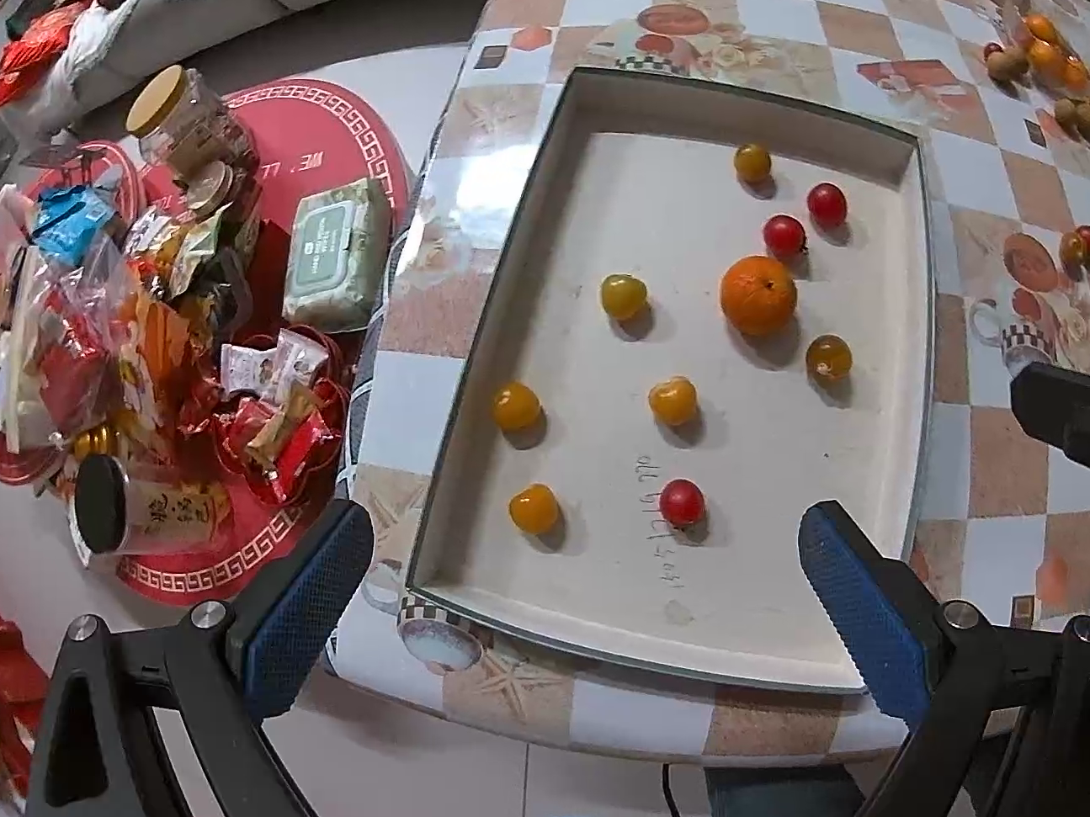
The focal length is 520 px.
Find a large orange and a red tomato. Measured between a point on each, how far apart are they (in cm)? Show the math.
Large orange: at (755, 286), depth ≈ 22.1 cm
Red tomato: at (825, 203), depth ≈ 24.4 cm
Gap across the image ≈ 7.0 cm
Depth gap = 24.4 - 22.1 = 2.3 cm
Total distance = √(gap across the image² + depth gap²) = √(7.0² + 2.3²) = 7.4 cm
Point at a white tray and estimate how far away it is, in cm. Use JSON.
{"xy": [633, 188], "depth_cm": 27.9}
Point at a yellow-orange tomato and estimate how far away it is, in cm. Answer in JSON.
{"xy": [517, 408], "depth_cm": 23.4}
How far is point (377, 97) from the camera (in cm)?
104.8
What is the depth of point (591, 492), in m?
0.233
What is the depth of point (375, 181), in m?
0.490
